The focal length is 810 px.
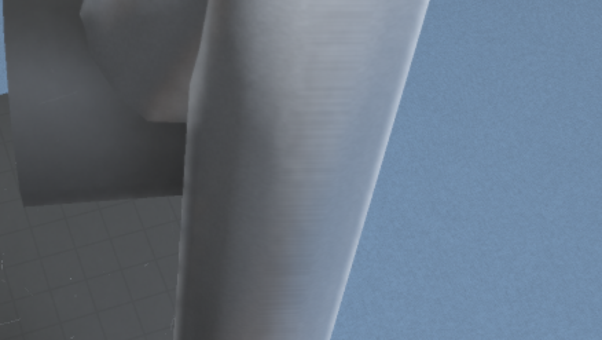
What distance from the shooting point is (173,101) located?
29.7cm

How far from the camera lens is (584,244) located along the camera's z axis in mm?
1842

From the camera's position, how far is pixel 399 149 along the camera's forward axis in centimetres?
188.1

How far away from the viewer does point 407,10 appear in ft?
0.819
